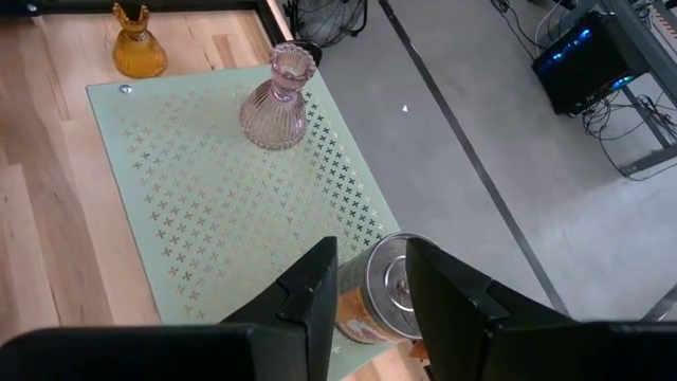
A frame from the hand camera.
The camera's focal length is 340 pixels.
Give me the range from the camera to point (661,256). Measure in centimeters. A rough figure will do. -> 220
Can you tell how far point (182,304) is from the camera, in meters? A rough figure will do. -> 0.26
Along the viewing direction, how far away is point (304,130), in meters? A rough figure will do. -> 0.36
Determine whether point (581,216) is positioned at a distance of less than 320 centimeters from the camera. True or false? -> true
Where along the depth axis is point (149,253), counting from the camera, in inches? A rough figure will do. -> 10
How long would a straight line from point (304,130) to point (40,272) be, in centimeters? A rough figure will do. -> 31
